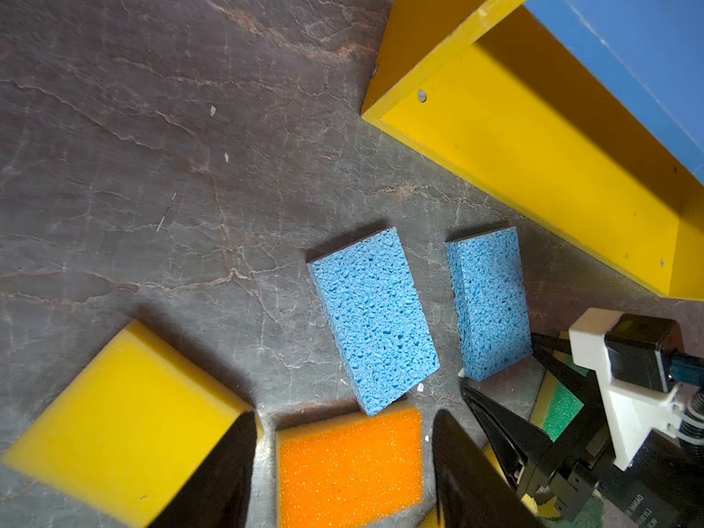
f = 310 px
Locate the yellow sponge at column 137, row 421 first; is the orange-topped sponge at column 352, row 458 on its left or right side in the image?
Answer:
right
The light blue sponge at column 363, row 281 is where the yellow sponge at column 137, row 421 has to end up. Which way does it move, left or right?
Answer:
right
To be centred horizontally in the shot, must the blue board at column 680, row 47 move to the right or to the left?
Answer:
left
